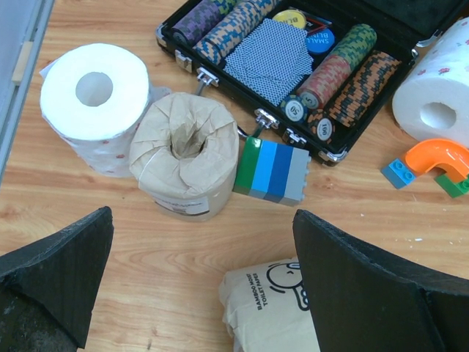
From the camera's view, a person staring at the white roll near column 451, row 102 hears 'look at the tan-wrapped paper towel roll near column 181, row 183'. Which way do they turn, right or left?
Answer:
left
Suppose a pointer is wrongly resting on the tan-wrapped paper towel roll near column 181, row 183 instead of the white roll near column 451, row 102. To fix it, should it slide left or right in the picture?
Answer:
right
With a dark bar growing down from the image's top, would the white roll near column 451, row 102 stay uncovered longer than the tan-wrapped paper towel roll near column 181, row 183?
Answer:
no
